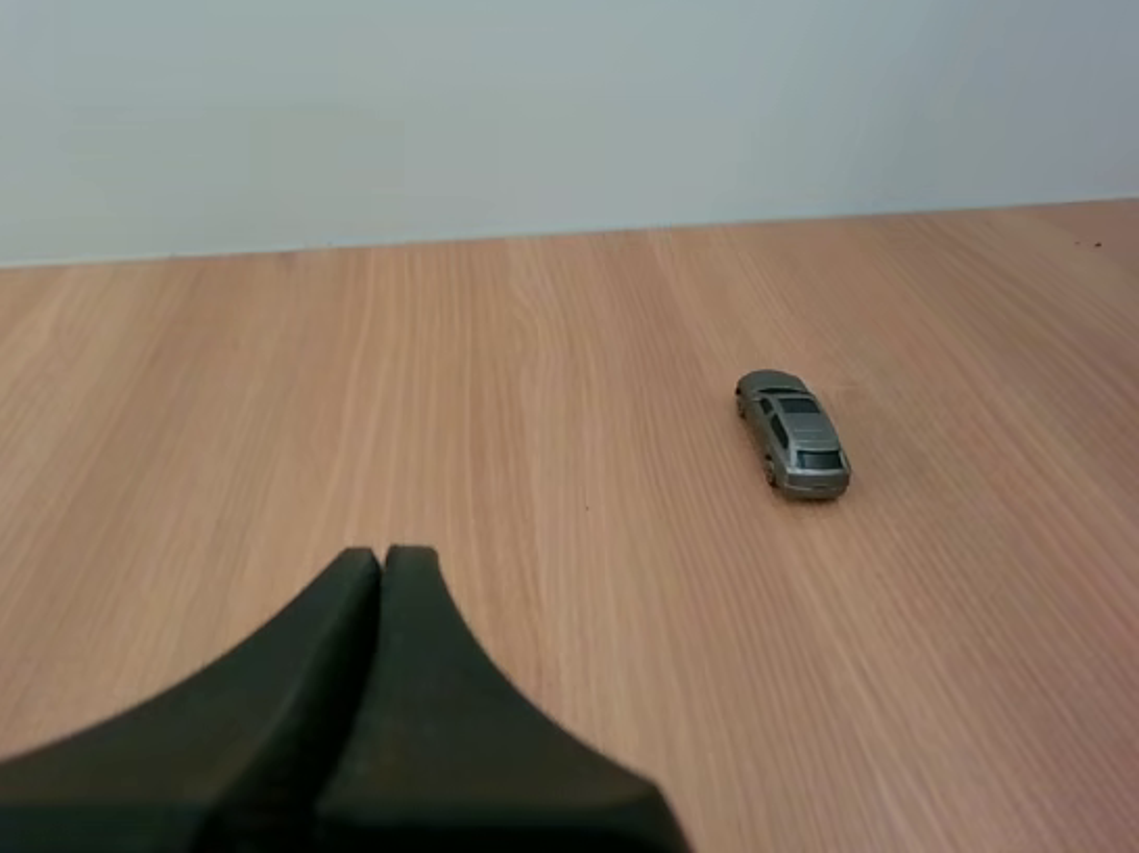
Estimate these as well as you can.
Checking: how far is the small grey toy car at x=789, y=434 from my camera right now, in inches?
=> 11.8in
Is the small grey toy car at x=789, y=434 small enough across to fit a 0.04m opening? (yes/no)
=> yes
